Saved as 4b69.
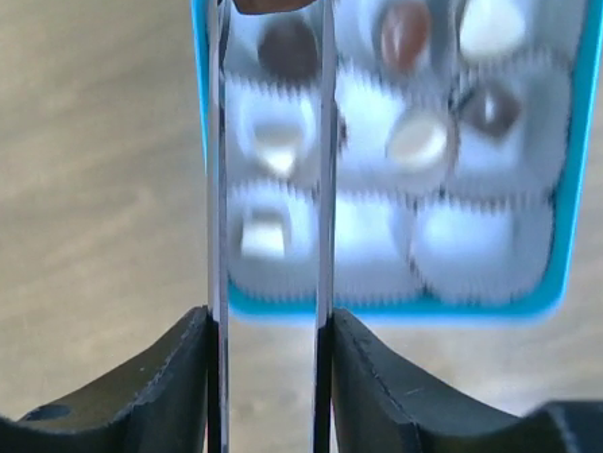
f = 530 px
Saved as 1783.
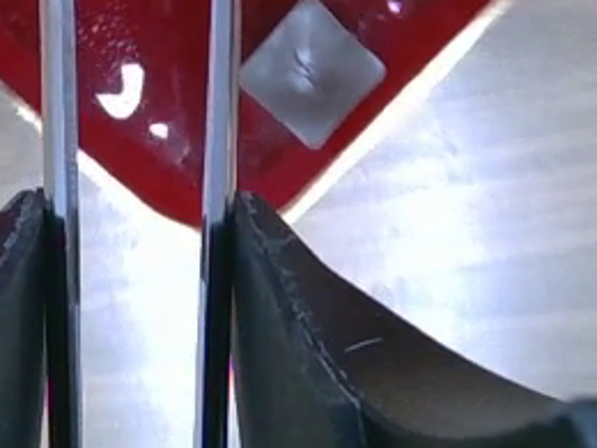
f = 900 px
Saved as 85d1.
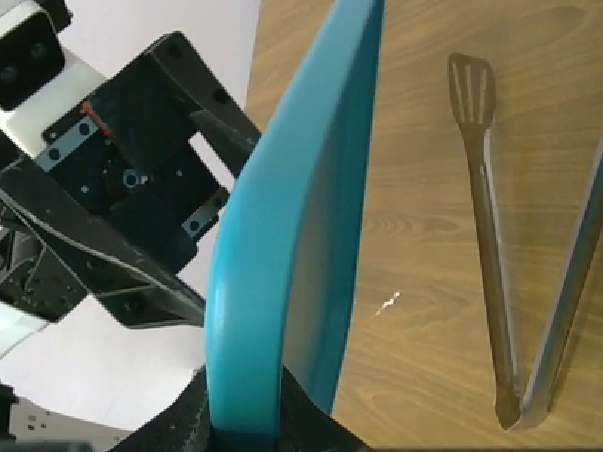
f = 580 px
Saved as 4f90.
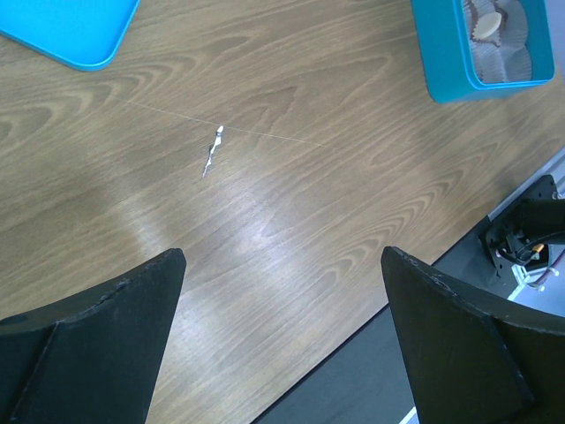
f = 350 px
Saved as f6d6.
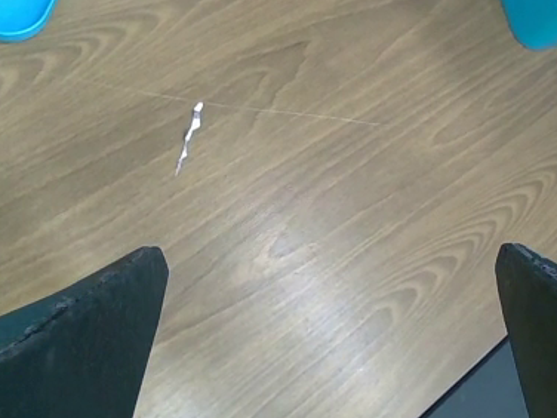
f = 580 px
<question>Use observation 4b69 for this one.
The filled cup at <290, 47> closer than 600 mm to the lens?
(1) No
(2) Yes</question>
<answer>(2) Yes</answer>
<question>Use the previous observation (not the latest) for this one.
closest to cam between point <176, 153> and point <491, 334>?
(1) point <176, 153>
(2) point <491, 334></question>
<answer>(2) point <491, 334></answer>
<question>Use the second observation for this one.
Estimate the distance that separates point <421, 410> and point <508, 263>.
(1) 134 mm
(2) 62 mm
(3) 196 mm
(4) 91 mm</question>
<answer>(3) 196 mm</answer>
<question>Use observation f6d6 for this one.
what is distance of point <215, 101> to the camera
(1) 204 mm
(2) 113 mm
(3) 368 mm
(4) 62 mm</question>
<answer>(3) 368 mm</answer>
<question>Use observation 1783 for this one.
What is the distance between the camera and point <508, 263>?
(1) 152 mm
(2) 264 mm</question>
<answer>(2) 264 mm</answer>
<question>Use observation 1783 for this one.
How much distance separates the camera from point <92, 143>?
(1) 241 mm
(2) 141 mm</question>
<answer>(1) 241 mm</answer>
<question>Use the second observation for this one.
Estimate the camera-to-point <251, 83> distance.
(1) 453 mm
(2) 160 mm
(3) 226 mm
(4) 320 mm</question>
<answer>(3) 226 mm</answer>
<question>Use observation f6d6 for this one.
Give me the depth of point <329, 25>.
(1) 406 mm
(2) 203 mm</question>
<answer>(1) 406 mm</answer>
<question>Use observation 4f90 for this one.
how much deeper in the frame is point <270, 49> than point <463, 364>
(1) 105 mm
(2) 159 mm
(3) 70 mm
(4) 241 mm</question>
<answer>(4) 241 mm</answer>
